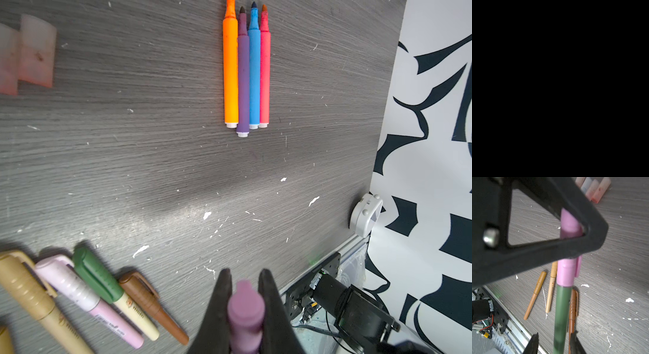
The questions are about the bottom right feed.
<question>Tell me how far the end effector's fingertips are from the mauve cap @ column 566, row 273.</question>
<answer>Around 6 centimeters to the mauve cap @ column 566, row 273.</answer>
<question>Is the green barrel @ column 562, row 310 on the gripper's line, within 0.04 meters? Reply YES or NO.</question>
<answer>YES</answer>
